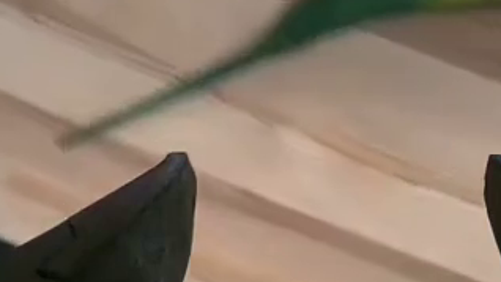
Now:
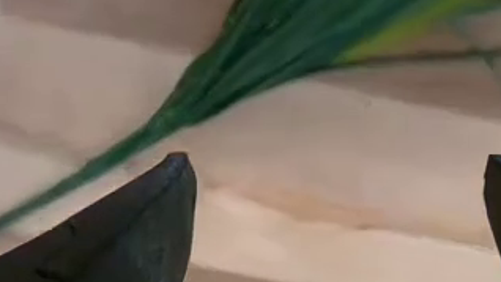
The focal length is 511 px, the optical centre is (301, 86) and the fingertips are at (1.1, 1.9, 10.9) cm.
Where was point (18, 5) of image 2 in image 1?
out of view
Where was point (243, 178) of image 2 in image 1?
[310, 118]
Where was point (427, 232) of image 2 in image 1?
[462, 195]
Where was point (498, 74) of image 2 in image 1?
out of view
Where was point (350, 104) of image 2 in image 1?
[414, 63]
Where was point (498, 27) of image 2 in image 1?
out of view
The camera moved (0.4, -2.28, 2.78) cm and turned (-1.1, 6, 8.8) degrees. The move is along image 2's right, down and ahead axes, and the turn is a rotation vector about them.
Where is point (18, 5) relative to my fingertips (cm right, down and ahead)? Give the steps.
Same point in image 1: out of view, so can't triangulate
Depth ≈ 15.5 cm
Right of the camera = (x - centre x) · depth / focal length = (18 - 301) · 15.5 / 511 = -8.6 cm
Down from the camera = (y - centre y) · depth / focal length = (5 - 86) · 15.5 / 511 = -2.5 cm
Offset = (right, down, depth) - fingertips = (-8.6, -2.5, 15.5) - (1.1, 1.9, 10.9) = (-9.7, -4.4, 4.6) cm
If I closed now, would that point be between the fingertips? no
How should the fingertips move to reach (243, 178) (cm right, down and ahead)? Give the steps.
Same point in image 1: (310, 118)
Lens distortion: small
Without the rotation = (310, 118) rotated by (1.1, -6, -8.8) degrees = (261, 111)
Disparity in y = 111 - 178 = -67 px
Pixels from centre = 111 - 86 = 25 px
Depth = (focal length · move down - pixels from centre · move ahead) / disparity = (511 · (-2.28) - 25 · 2.78) / (-67) = (-1165.08 - 69.5) / (-67) = -1234.58 / (-67) = 18.4 cm
Right of the camera = (x - centre x) · depth / focal length = (243 - 301) · 18.4 / 511 = -2.1 cm
Down from the camera = (y - centre y) · depth / focal length = (178 - 86) · 18.4 / 511 = 3.3 cm
Offset = (right, down, depth) - fingertips = (-2.1, 3.3, 18.4) - (1.1, 1.9, 10.9) = (-3.2, 1.4, 7.5) cm
If I closed now, would that point be between the fingertips? no
